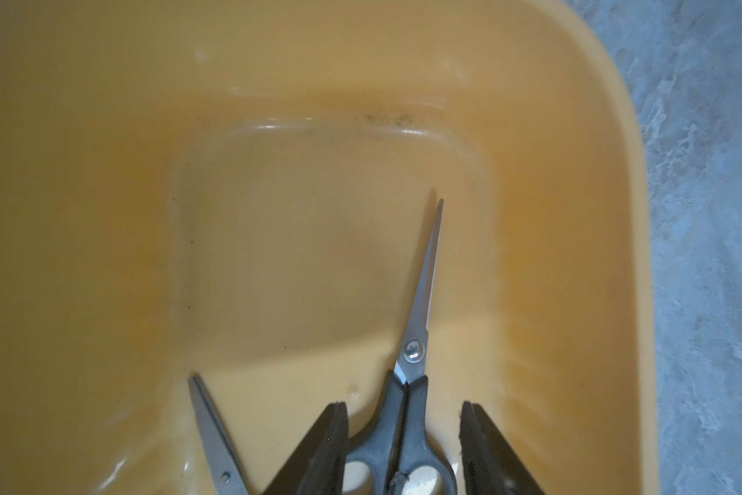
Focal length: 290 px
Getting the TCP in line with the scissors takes 0.008 meters to the left and 0.035 meters down.
